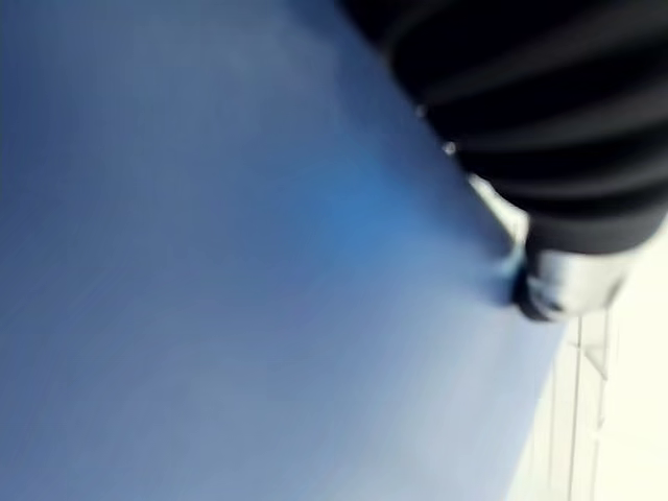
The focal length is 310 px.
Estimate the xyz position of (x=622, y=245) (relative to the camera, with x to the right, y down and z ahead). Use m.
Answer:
(0.053, -0.002, 0.060)

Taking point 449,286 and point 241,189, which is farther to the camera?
point 449,286

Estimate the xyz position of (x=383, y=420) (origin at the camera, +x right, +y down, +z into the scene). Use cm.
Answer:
(0.8, 3.3, 6.5)

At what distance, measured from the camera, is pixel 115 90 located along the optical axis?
3.8cm

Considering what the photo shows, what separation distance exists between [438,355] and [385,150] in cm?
4.8

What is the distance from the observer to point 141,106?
0.040 meters

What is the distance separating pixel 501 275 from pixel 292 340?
0.074m

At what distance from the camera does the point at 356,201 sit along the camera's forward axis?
60 millimetres

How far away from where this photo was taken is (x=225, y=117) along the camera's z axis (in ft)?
0.148

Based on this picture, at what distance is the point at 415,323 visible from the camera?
0.222 ft

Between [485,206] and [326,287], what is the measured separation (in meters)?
0.054

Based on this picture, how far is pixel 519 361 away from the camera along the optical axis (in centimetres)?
11.2

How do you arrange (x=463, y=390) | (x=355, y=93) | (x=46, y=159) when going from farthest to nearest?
(x=463, y=390), (x=355, y=93), (x=46, y=159)

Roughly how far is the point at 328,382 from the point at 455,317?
38mm

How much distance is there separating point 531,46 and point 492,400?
0.340 ft

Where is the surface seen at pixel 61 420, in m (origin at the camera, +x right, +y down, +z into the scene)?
(-0.031, 0.018, 0.035)

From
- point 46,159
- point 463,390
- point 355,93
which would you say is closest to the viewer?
point 46,159

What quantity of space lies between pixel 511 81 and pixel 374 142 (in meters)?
0.025

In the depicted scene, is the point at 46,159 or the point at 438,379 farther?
the point at 438,379

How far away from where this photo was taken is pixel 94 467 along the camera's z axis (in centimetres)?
3.5

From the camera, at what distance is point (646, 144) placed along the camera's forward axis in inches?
1.42

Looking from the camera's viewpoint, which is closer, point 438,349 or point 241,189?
point 241,189

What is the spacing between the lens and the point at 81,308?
37mm
